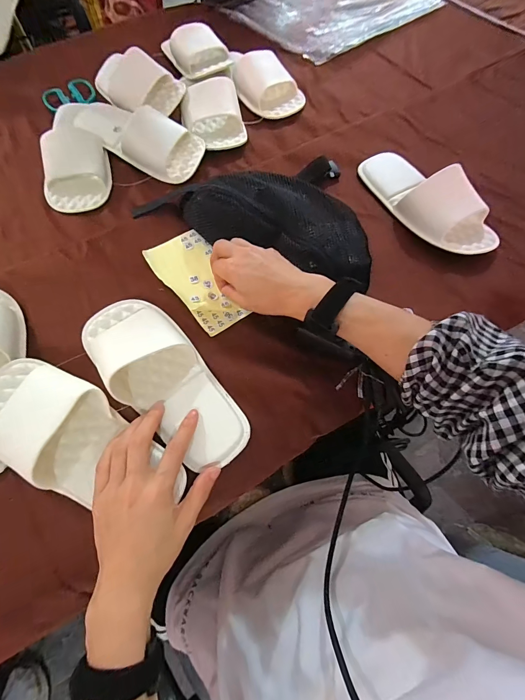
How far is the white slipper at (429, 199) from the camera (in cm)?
47.1
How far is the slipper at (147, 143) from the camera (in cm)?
53.4
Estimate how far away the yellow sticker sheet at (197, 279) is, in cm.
44.2
